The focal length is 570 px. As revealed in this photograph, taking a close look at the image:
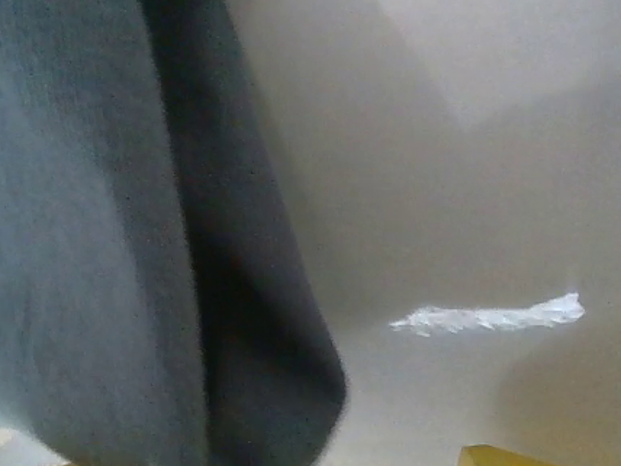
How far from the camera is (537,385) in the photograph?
0.281 feet

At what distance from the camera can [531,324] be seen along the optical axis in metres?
0.083

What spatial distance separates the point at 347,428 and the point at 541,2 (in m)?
0.084

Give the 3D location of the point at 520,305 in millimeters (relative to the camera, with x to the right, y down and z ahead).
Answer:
(31, 11, 83)

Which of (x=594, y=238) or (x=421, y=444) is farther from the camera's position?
(x=421, y=444)

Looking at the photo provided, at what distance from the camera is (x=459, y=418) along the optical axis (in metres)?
0.097

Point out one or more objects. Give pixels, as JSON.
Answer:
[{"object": "t-shirt", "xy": [22, 180]}]

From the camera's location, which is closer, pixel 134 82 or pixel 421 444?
pixel 134 82

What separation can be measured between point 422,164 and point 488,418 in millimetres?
44

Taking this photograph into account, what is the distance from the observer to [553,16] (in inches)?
2.63

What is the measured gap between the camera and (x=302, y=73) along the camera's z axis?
3.48 inches

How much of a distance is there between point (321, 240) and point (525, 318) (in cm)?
3.6

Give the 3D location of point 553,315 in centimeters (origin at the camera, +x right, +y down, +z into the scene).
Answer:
(3.5, 1.2, 8.0)

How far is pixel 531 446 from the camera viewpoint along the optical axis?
0.091 metres

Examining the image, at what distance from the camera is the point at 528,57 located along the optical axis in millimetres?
70

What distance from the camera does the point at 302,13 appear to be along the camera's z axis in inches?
3.33
